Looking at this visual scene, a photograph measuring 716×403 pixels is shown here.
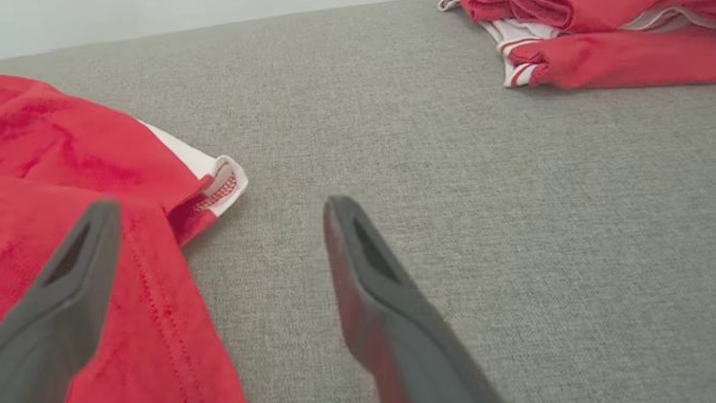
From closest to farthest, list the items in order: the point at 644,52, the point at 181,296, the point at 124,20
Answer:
the point at 181,296, the point at 644,52, the point at 124,20

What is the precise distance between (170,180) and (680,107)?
255mm

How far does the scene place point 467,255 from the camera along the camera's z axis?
21.4 cm

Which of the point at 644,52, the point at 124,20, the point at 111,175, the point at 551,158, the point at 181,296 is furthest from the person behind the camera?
the point at 124,20

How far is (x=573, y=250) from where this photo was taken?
218mm

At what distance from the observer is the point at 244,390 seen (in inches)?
6.66

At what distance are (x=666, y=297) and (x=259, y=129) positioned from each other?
0.618 ft

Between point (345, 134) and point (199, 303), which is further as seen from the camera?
point (345, 134)

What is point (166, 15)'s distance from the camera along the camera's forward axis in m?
0.60

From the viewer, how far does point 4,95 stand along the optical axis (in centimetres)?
24.7

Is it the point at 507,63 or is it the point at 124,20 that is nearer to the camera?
the point at 507,63

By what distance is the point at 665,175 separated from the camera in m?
0.25

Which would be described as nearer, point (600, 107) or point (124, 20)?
point (600, 107)

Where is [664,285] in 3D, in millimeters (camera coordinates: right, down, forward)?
(106, 29, 208)

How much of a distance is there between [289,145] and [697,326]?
176 mm

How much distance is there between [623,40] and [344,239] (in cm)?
27.3

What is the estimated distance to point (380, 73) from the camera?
32.8 cm

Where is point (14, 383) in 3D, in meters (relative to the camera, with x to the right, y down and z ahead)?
(-0.044, 0.024, 0.060)

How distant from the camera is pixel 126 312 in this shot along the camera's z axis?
15.7 cm

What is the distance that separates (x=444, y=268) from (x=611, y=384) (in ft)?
0.20

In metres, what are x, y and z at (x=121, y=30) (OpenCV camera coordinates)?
(-0.290, -0.215, 0.596)

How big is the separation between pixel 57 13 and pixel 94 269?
631 mm

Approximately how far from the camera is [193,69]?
0.35 m
